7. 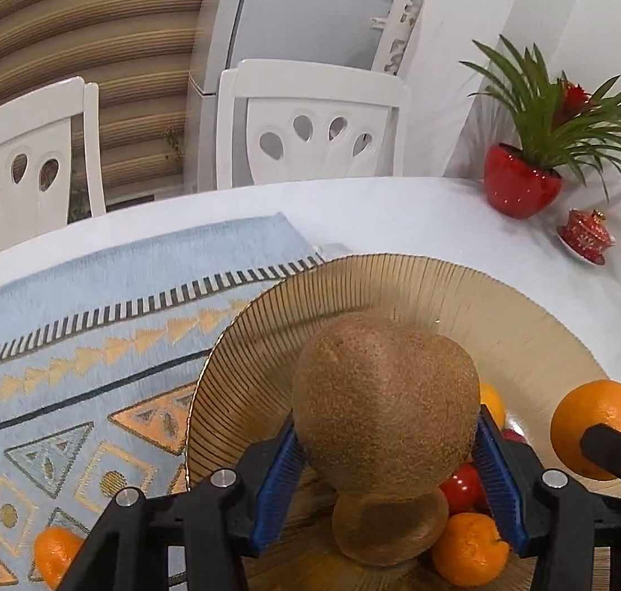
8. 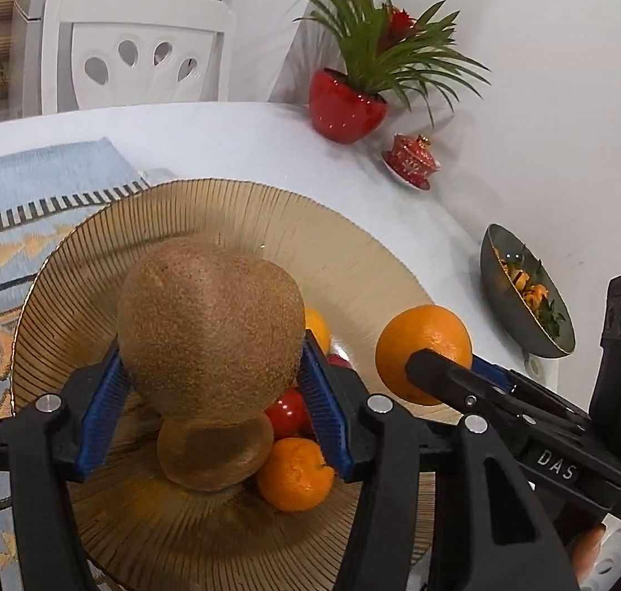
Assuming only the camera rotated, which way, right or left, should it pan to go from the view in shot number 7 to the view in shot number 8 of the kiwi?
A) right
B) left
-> A)
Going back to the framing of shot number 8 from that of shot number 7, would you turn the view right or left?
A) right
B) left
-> A)
